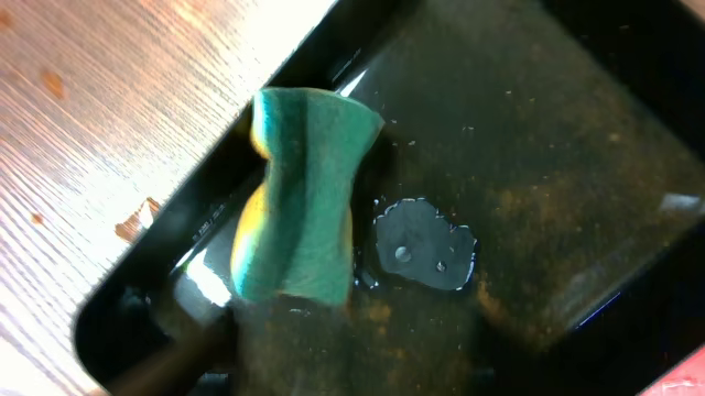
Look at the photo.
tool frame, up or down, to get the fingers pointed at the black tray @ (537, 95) Up.
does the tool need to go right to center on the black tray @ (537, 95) Yes.
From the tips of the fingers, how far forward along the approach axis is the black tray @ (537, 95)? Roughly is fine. Approx. 0.10 meters.
